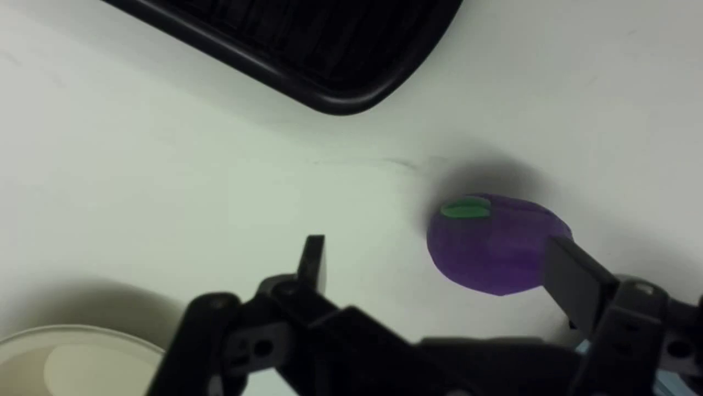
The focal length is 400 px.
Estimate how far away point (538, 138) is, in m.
0.281
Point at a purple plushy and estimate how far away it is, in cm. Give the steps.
Pixel: (486, 238)
Edges: (485, 292), (508, 197)
Span in the image = √((508 − 485)² + (292 − 197)²) = 98 px
Real span ≈ 6.0 cm
Distance = focal length × real span / span in the image = 400 × 6.0 / 98 = 24.5 cm
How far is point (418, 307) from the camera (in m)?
0.325
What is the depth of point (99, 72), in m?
0.229
